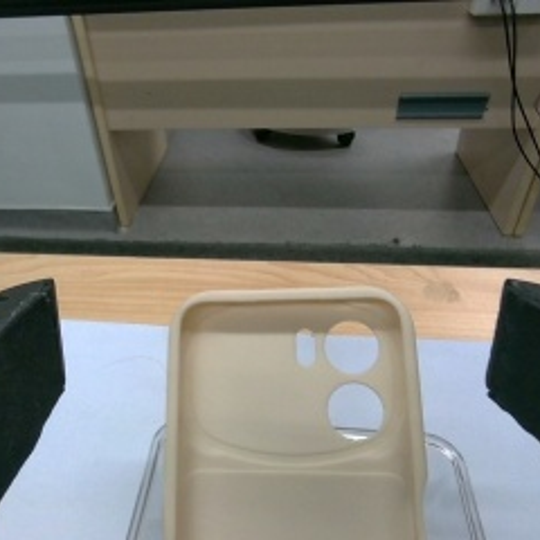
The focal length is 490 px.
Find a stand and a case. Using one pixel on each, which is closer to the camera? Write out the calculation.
Stand: at (444, 473), depth: about 22.2 cm
Case: at (291, 419), depth: about 16.2 cm
Comparison: 16.2 < 22.2
Answer: case
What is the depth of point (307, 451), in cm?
15.9
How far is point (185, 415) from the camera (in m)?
0.163
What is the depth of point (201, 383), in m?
0.166
